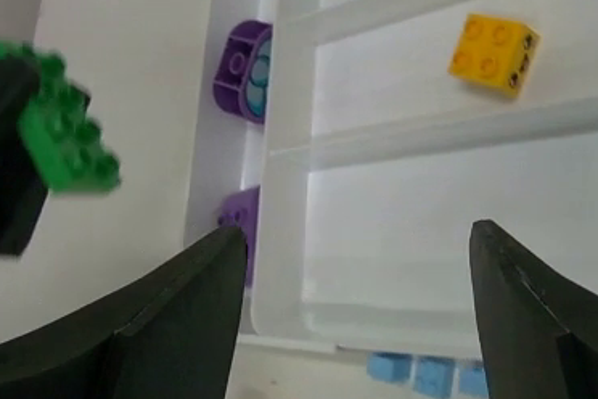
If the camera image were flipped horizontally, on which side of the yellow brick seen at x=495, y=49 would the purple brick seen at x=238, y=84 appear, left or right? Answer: Right.
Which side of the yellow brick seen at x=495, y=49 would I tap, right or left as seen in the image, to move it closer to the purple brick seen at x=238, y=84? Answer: Right.
